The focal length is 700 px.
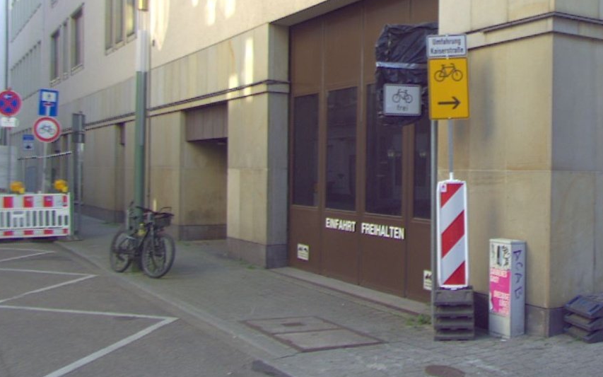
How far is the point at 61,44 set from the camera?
30.7 metres

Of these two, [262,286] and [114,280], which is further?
[114,280]

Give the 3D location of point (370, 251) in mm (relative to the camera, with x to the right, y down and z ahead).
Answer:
(1019, 884, 10231)

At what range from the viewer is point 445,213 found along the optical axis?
7.02m

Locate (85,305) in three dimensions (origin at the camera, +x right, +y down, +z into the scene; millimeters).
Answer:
(-2511, 1340, 8941)

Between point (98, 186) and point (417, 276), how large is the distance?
57.1 ft

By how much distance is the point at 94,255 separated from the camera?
564 inches

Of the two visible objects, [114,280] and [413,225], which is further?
[114,280]

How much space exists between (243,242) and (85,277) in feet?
9.43

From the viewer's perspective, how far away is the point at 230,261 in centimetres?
1330

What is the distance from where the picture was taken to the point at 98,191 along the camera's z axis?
24.4 m

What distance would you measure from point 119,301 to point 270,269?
3.44 metres

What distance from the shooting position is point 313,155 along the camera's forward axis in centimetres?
1258

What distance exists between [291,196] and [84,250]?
17.2 ft

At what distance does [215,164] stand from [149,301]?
804 cm

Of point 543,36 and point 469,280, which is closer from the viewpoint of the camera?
point 543,36

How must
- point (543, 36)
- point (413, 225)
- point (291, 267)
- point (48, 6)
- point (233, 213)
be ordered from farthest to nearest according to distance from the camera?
point (48, 6) > point (233, 213) > point (291, 267) > point (413, 225) > point (543, 36)

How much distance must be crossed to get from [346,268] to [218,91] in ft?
17.4

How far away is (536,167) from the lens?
6.61 m

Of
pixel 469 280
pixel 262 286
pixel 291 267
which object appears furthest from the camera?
pixel 291 267

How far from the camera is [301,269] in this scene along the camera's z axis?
12.1 metres

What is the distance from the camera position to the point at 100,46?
79.3ft

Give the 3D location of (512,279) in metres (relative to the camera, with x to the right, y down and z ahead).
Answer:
(2.05, 0.86, 6.64)
